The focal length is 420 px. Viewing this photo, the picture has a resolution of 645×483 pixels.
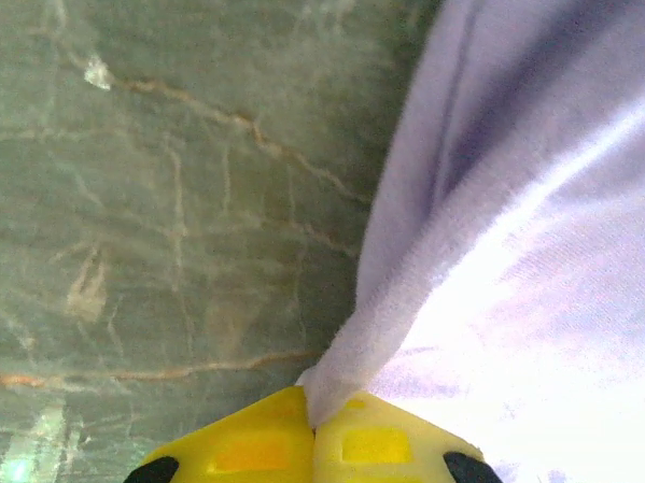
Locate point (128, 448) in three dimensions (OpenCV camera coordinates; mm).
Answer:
(-64, 68, 137)

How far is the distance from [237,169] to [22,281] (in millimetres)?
47

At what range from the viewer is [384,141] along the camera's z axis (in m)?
0.062

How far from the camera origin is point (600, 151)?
0.063m

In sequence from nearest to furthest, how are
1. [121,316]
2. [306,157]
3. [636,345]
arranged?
[306,157], [121,316], [636,345]

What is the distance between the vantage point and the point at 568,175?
0.066 m

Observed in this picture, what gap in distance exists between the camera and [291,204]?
69 millimetres

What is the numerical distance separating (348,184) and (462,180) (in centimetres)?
1.8

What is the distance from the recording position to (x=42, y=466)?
141 millimetres

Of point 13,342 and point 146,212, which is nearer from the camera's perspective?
point 146,212

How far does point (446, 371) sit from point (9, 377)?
107mm

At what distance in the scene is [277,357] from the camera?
10.4cm

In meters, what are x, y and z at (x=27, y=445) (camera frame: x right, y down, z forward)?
(-0.092, 0.064, 0.128)

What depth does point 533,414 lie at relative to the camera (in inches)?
5.11

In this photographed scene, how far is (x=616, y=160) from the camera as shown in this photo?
0.066 metres

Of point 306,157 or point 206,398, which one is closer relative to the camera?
point 306,157

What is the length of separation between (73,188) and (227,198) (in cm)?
2.3

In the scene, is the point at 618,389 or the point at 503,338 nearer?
the point at 503,338

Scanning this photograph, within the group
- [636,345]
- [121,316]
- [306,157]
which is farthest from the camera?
[636,345]

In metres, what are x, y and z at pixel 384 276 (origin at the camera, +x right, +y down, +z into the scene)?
(0.011, 0.007, 0.078)

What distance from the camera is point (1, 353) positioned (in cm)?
9.1

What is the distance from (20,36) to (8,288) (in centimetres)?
5.0
